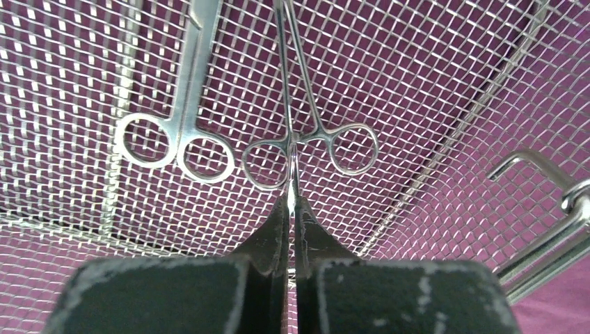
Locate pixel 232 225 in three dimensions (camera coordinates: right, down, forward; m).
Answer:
(-0.038, 0.034, 0.176)

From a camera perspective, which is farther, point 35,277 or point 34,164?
point 35,277

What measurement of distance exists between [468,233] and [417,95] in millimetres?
69

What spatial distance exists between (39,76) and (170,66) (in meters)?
0.054

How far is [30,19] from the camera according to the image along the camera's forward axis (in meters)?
0.110

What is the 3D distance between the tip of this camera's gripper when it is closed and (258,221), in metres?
0.035

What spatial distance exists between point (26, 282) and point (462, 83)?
0.283 meters

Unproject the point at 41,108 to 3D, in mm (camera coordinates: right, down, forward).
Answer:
(-112, -26, 130)

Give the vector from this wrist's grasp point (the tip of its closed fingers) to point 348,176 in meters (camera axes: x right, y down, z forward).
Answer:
(0.029, -0.013, 0.009)

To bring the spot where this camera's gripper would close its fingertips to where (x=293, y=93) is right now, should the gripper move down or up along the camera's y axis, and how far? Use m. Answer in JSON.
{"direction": "up", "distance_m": 0.050}

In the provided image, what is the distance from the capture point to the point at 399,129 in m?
0.144

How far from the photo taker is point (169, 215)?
0.556ft

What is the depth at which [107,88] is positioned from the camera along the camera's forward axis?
0.127m

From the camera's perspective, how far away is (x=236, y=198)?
164 millimetres

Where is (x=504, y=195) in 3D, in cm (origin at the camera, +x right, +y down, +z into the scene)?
(9.1, 1.2, 12.9)

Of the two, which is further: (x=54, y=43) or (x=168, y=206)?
(x=168, y=206)

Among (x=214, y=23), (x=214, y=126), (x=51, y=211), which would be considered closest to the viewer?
(x=214, y=23)

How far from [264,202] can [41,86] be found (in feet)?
0.368

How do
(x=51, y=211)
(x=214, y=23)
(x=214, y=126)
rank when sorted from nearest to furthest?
1. (x=214, y=23)
2. (x=214, y=126)
3. (x=51, y=211)

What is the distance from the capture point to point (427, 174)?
0.529ft

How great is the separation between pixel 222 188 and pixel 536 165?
0.137m

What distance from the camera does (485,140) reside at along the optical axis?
0.145 meters

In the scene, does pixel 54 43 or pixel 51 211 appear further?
pixel 51 211

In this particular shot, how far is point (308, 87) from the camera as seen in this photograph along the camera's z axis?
5.02 inches

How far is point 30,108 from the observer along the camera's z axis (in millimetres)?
130

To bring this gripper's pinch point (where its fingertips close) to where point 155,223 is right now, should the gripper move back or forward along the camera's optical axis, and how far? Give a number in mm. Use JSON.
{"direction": "forward", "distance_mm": 23}

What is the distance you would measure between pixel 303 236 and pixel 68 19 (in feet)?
0.386
